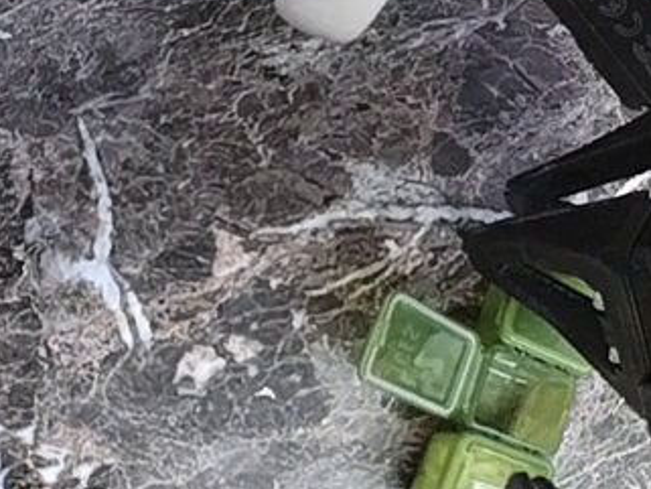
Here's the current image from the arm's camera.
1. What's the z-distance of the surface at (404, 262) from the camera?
0.232m
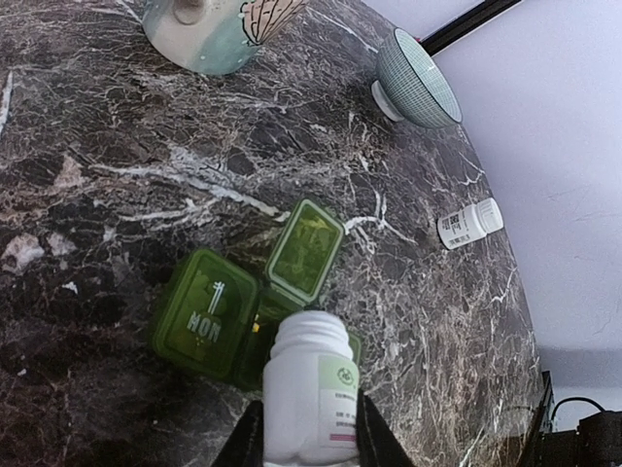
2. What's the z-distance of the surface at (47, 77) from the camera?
0.107m
